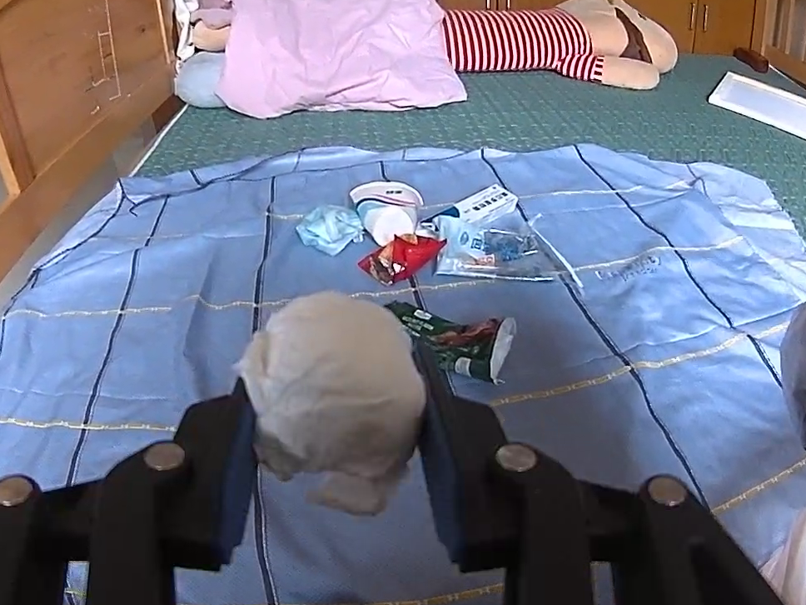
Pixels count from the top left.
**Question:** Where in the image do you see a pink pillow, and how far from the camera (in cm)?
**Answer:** (342, 40), 101.2 cm

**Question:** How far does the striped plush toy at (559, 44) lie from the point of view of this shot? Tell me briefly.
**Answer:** I'd say 112.7 cm.

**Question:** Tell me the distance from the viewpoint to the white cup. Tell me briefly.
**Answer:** About 58.6 cm.

